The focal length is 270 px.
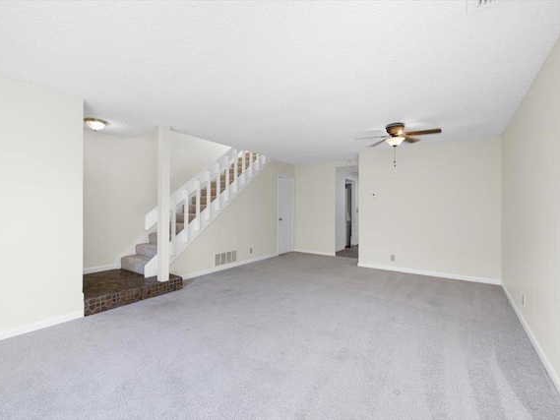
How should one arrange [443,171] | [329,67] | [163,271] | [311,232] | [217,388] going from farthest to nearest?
1. [311,232]
2. [443,171]
3. [163,271]
4. [329,67]
5. [217,388]

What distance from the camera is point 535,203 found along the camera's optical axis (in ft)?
8.52

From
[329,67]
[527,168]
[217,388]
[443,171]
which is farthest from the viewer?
[443,171]

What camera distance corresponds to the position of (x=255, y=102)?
3.09 metres

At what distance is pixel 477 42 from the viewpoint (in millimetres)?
2005

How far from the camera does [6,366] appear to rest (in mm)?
2032

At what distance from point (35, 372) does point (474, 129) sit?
19.2 ft

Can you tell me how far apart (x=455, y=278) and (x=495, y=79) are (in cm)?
355

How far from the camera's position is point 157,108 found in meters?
3.28

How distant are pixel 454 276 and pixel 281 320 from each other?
3.64 meters

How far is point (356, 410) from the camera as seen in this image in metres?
1.68

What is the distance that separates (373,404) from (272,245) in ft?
16.9

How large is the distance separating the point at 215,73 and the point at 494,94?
290cm

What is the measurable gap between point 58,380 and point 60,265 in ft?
4.47

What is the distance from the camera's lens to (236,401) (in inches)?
68.1

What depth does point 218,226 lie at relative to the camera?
5.30 meters

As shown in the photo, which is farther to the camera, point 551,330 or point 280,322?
point 280,322

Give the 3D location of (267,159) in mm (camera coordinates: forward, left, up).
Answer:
(6578, 328, 1230)

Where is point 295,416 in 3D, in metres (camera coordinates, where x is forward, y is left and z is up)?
(1.62, -0.09, -1.24)

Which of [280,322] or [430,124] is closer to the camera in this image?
[280,322]

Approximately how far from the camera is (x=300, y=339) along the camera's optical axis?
2.57 metres

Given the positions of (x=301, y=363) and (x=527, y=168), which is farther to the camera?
(x=527, y=168)

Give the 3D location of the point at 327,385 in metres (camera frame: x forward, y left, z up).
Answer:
(1.92, -0.33, -1.24)
